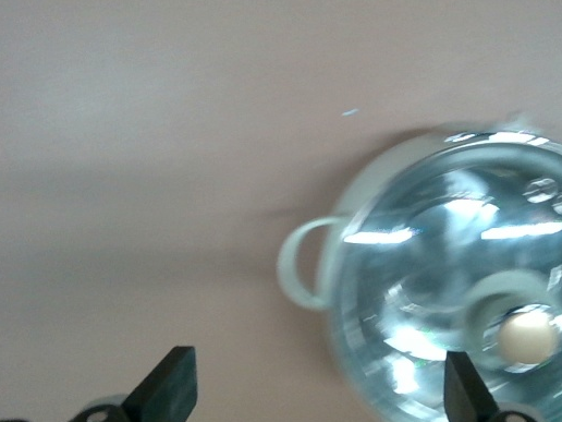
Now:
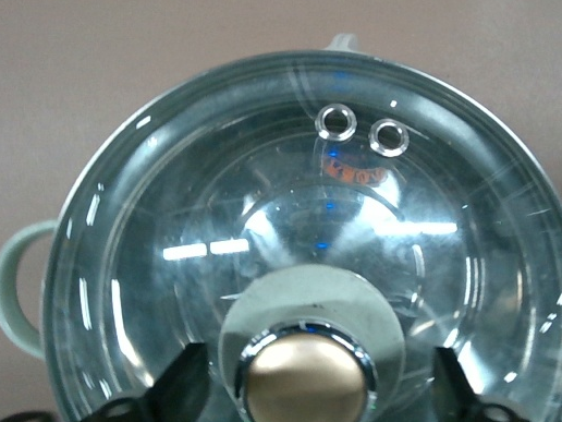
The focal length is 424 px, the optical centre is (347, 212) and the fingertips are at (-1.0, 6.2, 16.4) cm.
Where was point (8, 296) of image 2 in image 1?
[293, 269]
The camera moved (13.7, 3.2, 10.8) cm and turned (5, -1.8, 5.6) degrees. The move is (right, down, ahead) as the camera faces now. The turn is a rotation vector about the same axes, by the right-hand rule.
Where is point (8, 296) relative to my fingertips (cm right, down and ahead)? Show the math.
Same point in image 1: (293, 269)
Lens distortion: small
Without the rotation = (293, 269) rotated by (-5, 1.8, -5.6) degrees = (313, 311)
Shift in x = 313 - 8 = 305 px
Pixels from centre = 313 - 347 = -34 px
Depth = (focal length * move right - pixels from centre * move ahead) / shift = (424 * 13.7 - (-34) * 10.8) / 305 = (5808.8 - (-367.2)) / 305 = 6176 / 305 = 20.2 cm
Right of the camera: about -16.4 cm
Down from the camera: about 4.0 cm
From the fingertips = (right, down, depth) - fingertips = (-16.4, 4.0, 20.2) - (-1.0, 6.2, 16.4) = (-15.4, -2.2, 3.8) cm
Between the fingers? no
